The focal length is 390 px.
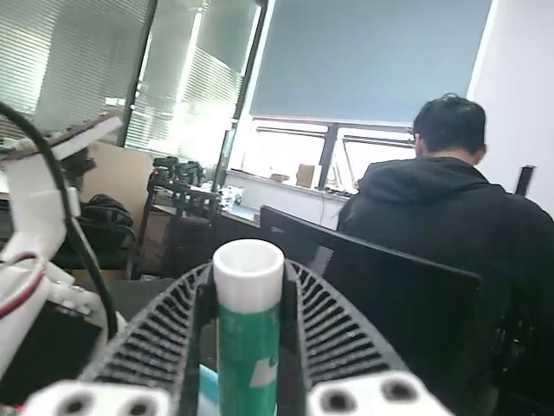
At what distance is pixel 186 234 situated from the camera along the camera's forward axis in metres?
2.195

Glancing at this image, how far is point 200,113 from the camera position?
3168mm

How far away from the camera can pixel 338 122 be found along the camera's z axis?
8.442 ft

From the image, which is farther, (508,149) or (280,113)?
(280,113)

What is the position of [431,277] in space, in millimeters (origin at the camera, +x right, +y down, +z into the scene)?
(260, 120, 639)

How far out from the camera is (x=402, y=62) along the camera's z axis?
2.320 meters

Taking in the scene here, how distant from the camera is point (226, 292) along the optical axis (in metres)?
0.120

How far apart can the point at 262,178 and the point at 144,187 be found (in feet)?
3.101

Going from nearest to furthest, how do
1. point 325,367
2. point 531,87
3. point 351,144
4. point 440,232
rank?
point 325,367 → point 440,232 → point 531,87 → point 351,144

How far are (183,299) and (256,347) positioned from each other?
0.033 meters

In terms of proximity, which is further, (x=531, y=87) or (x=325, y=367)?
(x=531, y=87)

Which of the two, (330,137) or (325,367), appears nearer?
(325,367)

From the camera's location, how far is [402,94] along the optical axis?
229.7cm

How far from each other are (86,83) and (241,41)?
1.277 m

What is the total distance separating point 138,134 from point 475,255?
2648mm

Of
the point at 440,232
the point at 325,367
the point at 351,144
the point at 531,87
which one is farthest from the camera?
the point at 351,144

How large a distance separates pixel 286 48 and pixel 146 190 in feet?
5.071

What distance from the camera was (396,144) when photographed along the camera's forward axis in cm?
231.8

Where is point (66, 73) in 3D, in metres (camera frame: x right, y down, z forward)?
(-1.345, -0.856, 2.576)

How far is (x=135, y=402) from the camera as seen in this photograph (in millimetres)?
73

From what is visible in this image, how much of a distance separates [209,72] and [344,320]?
3.286 metres

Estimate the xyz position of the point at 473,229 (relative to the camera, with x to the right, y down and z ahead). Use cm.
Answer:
(38.6, 4.8, 75.6)

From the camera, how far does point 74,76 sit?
8.566ft
